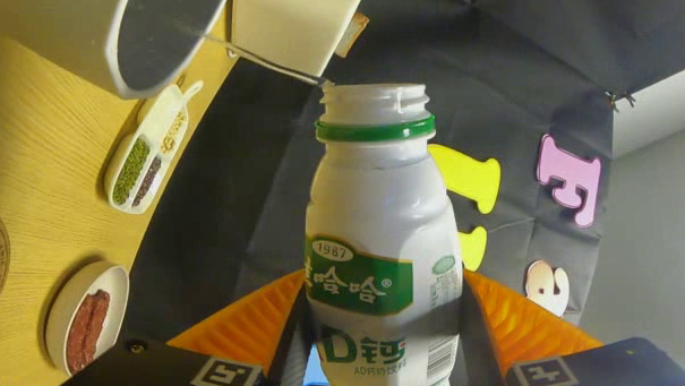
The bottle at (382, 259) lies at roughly 10.2 centimetres from the camera.
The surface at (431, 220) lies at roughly 10.4 centimetres from the camera.
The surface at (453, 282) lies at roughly 11.6 centimetres from the camera.
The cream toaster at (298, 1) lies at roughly 36.4 centimetres from the camera.
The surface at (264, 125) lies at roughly 69.7 centimetres from the camera.
